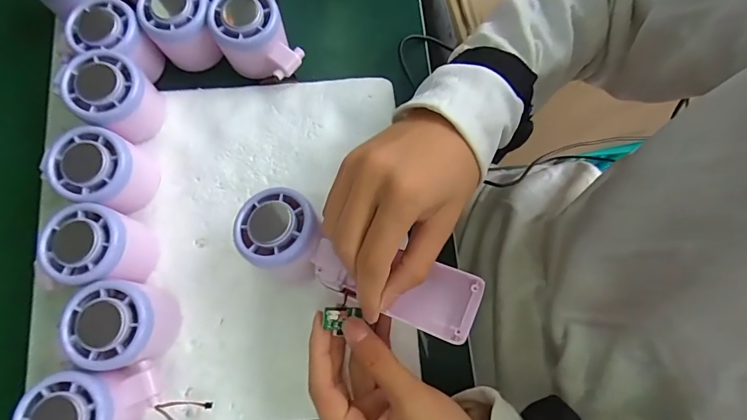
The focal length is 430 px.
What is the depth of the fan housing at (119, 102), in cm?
33.4
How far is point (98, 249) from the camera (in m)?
0.28
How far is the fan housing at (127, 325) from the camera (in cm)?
29.8
